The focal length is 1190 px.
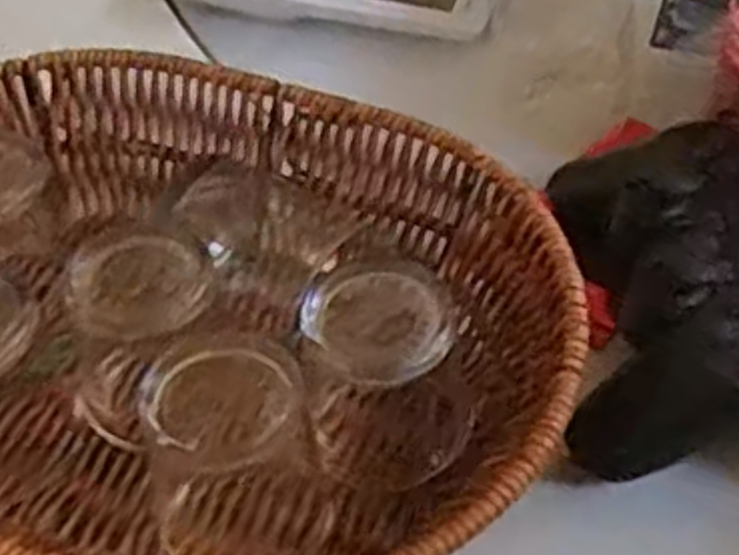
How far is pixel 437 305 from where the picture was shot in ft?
1.155

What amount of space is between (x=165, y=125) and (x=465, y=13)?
0.170 m

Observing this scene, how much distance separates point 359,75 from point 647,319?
0.230 meters

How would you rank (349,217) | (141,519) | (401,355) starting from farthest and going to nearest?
(349,217) > (141,519) > (401,355)

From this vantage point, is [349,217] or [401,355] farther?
[349,217]

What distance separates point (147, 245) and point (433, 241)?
105 millimetres

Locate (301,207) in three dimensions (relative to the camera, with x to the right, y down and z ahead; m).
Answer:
(-0.026, -0.027, 0.452)

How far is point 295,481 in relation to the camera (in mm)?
387

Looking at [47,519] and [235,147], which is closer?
[47,519]

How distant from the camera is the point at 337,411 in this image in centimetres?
39.9

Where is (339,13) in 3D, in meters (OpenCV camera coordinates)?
(-0.014, -0.127, 0.572)

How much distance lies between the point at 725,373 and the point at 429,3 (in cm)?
26.9

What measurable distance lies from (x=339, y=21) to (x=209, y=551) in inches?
11.50

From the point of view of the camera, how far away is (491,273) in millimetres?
406

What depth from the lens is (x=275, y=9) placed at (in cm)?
57.9

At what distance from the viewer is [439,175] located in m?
0.423

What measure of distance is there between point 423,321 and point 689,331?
3.75 inches

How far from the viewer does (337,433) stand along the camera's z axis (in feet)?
1.295

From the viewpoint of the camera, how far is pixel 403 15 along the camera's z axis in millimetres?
568

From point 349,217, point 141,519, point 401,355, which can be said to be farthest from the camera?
point 349,217

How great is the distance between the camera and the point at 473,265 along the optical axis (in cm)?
41.3

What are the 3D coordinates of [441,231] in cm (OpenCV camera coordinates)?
(2.6, -1.6, 42.4)
